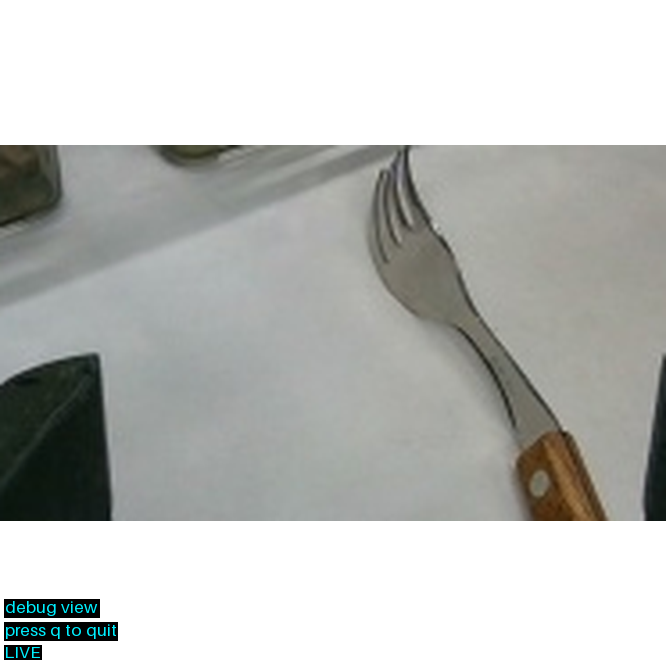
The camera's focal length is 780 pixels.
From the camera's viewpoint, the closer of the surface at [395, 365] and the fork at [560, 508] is the fork at [560, 508].
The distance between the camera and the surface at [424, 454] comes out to 0.180m.
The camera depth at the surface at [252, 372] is 0.187m.
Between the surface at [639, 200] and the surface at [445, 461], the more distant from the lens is the surface at [639, 200].
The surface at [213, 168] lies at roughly 0.236m from the camera.
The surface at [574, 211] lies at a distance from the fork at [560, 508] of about 0.120m.
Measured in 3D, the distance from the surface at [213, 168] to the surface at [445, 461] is 0.116m.
